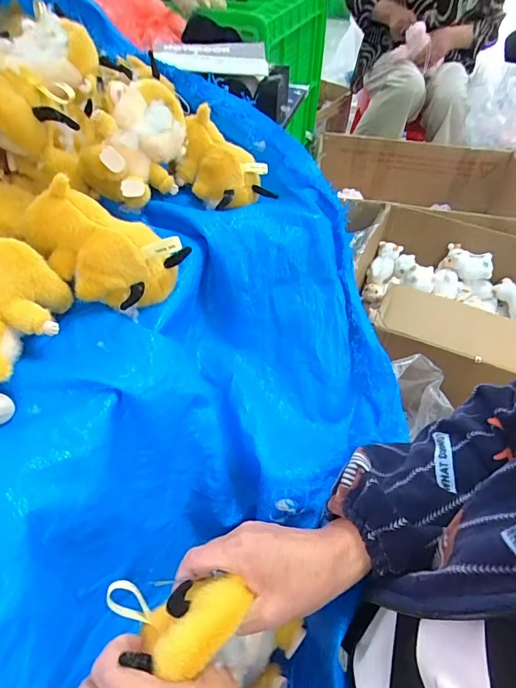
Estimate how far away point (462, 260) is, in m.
1.103
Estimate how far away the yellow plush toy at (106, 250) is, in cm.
39.4
